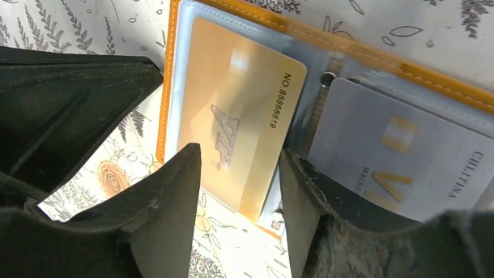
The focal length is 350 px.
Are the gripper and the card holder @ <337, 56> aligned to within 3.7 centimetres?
Nope.
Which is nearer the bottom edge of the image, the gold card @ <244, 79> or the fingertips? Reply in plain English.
The fingertips are nearer the bottom of the image than the gold card @ <244, 79>.
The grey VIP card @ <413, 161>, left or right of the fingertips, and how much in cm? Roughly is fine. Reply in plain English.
Maybe 6 centimetres right.
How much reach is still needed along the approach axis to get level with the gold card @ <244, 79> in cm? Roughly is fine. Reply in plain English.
Estimated 2 centimetres.
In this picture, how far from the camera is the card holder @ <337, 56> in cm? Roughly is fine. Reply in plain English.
The camera is 13 centimetres from the card holder @ <337, 56>.
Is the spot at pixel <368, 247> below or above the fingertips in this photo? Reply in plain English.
The spot at pixel <368, 247> appears below the fingertips in the photo.
